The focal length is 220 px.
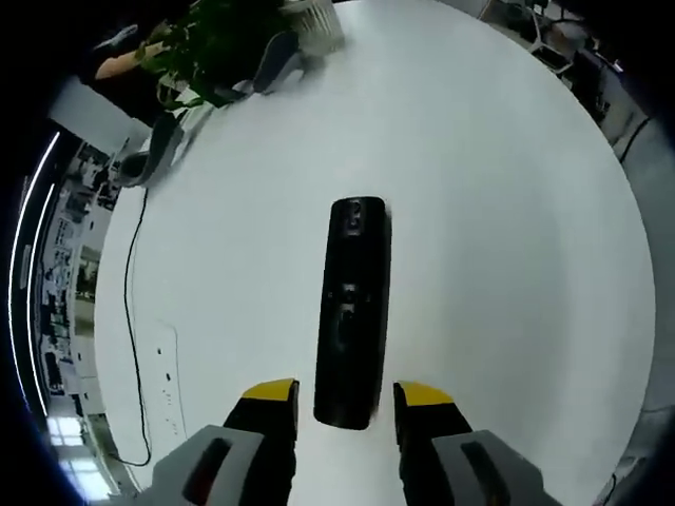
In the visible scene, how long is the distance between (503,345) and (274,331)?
164mm

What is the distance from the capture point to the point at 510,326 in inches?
4.63

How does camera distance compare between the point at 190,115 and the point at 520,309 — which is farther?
the point at 190,115

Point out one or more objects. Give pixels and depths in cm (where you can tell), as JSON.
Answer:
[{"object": "long black remote control", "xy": [354, 305], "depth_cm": 13.1}, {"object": "white power strip", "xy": [170, 385]}, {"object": "white table", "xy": [506, 233], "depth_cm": 13.0}, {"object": "black cable", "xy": [127, 295]}]

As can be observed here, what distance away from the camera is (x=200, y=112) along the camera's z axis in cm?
29.9

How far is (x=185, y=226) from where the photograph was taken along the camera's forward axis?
0.698 ft

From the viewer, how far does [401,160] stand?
160 millimetres

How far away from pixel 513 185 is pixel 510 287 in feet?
0.28

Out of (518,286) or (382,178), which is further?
(382,178)

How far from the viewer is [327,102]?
198 millimetres

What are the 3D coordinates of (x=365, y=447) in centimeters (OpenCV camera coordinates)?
(1.2, 12.6, 12.3)

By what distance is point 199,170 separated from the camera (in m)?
0.23

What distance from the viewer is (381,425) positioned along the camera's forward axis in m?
0.12

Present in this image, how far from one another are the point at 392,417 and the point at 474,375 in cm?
6.1

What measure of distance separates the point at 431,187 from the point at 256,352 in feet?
0.61

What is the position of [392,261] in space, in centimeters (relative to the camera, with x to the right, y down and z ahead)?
(2.9, -0.6, 14.6)

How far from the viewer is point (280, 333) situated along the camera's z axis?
15.5cm

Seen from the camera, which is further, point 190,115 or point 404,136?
point 190,115
